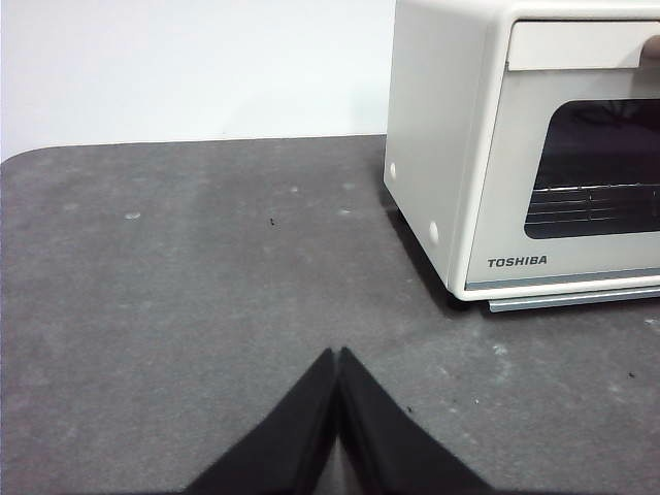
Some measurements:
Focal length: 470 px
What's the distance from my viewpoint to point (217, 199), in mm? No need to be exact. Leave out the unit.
525
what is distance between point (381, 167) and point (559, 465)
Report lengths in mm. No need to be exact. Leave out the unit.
436
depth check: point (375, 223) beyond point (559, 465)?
Yes.
